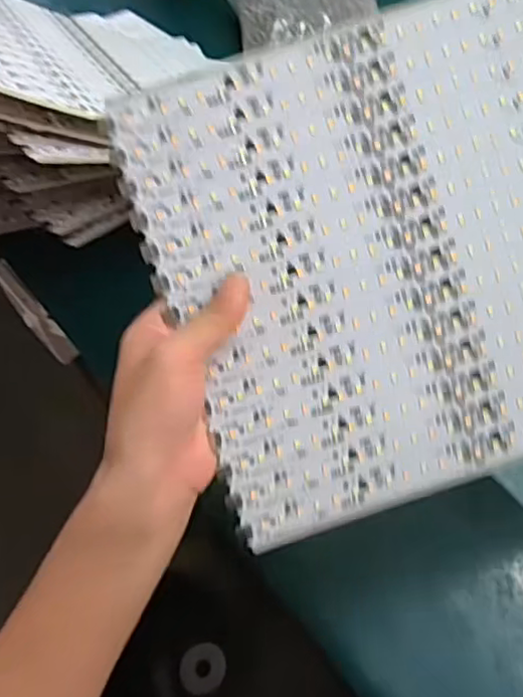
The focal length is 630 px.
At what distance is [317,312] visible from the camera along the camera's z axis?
1.094 ft

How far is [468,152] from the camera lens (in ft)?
1.027

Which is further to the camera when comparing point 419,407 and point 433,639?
point 433,639

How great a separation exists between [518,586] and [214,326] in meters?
0.278

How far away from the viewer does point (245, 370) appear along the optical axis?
0.340 m

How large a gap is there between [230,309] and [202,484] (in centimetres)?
8.9

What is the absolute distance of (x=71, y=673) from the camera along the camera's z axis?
332mm

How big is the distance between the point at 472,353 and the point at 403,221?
0.079 metres

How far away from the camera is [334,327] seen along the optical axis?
0.333 metres

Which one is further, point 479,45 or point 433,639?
point 433,639

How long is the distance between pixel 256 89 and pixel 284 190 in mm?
55

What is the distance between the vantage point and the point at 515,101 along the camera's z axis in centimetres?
30.5

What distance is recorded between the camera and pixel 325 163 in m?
0.323

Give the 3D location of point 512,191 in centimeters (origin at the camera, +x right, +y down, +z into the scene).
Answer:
(13.3, -8.3, 31.1)

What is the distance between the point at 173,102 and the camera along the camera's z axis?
1.077 ft

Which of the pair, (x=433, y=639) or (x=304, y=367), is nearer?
(x=304, y=367)

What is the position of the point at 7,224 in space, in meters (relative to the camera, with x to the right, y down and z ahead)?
(-0.218, -0.112, 0.584)

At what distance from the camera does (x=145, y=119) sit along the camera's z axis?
33.0 centimetres

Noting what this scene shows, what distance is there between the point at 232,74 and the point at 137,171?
2.79 inches

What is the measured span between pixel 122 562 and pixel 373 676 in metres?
0.181

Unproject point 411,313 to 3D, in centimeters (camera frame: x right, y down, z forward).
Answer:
(8.1, -1.9, 32.7)
